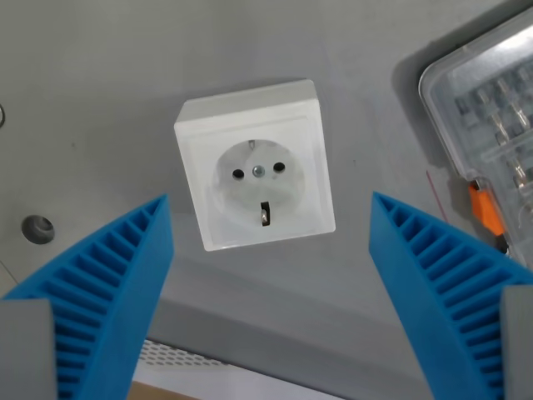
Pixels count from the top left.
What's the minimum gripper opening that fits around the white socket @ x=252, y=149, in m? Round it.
0.06m.
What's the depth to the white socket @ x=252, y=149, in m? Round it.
0.23m.
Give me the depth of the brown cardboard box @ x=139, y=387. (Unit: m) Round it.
0.27m.
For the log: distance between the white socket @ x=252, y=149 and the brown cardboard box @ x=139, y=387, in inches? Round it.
6in.
